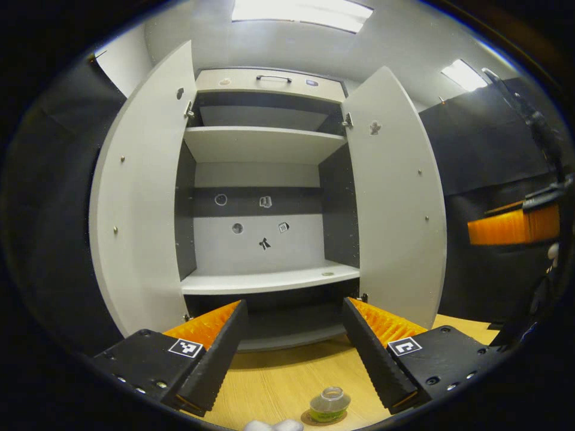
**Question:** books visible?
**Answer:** No

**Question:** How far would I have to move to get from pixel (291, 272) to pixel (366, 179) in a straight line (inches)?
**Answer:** 14.0 inches

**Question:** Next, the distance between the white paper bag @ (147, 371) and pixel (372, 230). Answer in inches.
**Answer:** I don't see the white paper bag anywhere in the frame.

